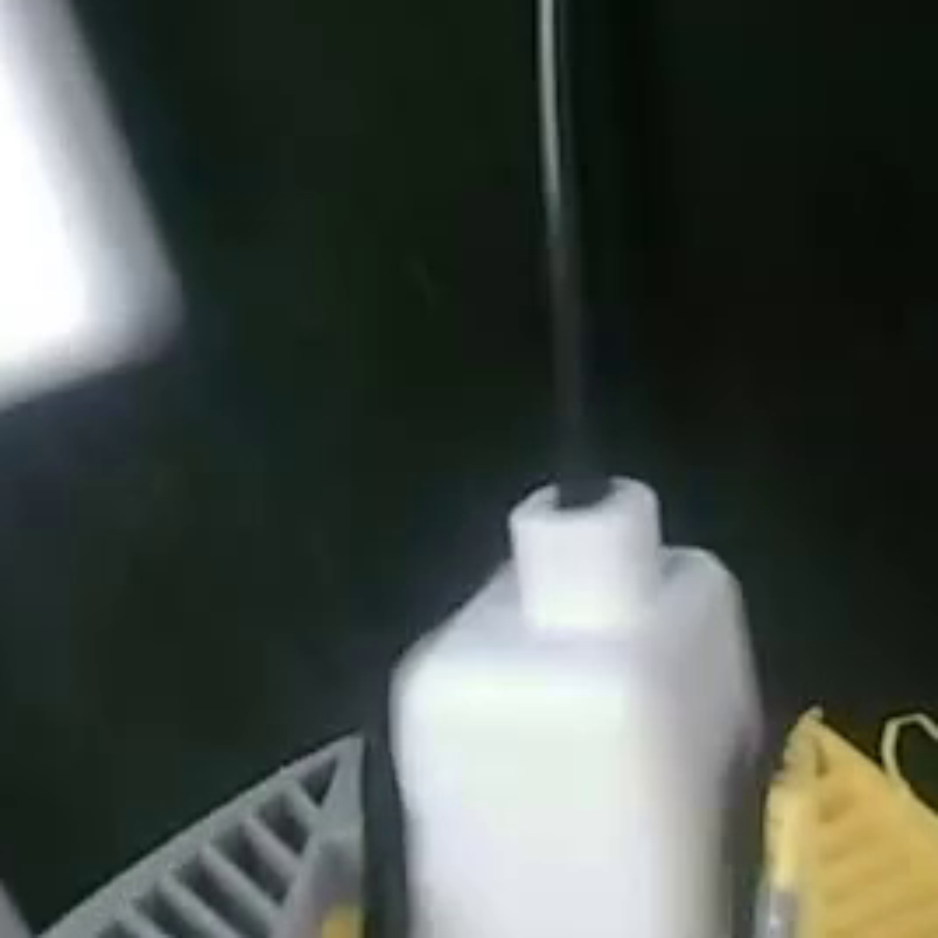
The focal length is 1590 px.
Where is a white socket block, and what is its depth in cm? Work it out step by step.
Pixel: (579, 722)
Edge pixels: (412, 885), (734, 876)
Size in the image = sqrt((734 - 412)^2 + (885 - 876)^2) = 322 px
Physical size ≈ 2.5 cm
Distance from the camera = focal length * physical size / size in the image = 1590 * 2.5 / 322 = 12.3 cm
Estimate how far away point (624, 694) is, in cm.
11.5
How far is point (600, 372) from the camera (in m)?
0.130
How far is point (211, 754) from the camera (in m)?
0.140
